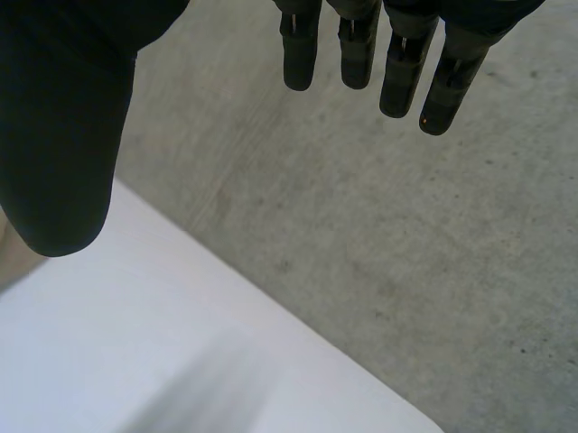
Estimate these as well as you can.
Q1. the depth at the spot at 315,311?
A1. 713 mm

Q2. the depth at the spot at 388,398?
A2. 646 mm

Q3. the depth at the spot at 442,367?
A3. 661 mm

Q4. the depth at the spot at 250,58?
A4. 694 mm

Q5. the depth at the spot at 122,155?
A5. 786 mm

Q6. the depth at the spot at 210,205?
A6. 746 mm

